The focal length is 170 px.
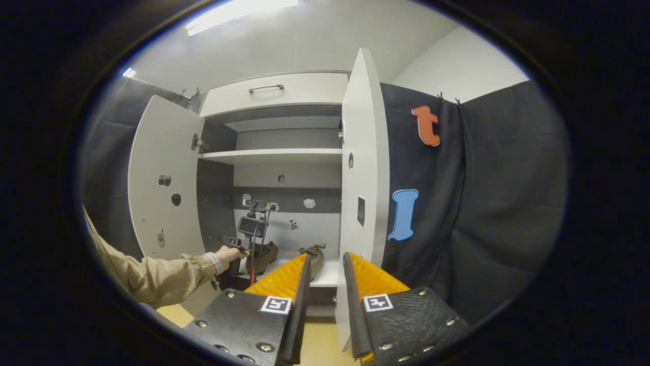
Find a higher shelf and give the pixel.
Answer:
(274, 155)

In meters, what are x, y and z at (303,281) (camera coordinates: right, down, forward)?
(-0.015, 0.074, 0.094)

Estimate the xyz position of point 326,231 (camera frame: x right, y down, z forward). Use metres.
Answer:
(0.001, 0.229, 0.708)

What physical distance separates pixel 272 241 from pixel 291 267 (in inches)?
26.21

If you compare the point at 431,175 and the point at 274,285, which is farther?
the point at 431,175

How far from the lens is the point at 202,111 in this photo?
1.281 ft

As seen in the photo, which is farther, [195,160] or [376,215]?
[195,160]

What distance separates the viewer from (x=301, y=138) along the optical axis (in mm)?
700

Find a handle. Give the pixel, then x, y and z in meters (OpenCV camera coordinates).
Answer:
[266, 88], at (-0.187, -0.353, 0.403)

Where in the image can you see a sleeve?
(152, 279)

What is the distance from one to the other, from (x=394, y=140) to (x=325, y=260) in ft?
2.305

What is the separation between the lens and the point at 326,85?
1.335ft

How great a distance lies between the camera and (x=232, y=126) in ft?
1.910

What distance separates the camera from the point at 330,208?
70.6cm

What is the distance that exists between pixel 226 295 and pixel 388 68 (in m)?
2.778

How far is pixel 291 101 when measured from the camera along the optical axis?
15.96 inches

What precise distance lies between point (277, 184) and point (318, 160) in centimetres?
24.7

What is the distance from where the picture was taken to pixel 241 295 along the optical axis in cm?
6.2

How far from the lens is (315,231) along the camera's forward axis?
70.6cm

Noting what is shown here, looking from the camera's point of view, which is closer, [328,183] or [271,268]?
[271,268]
